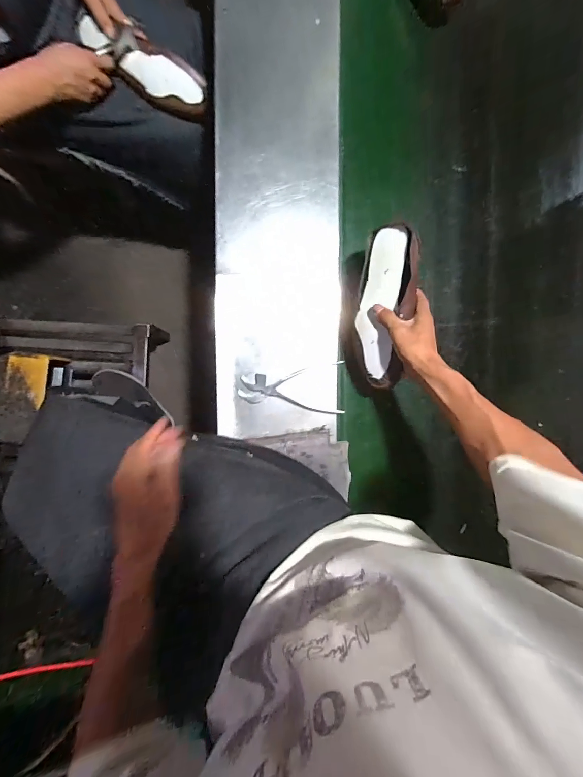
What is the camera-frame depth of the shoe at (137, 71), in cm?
72.1
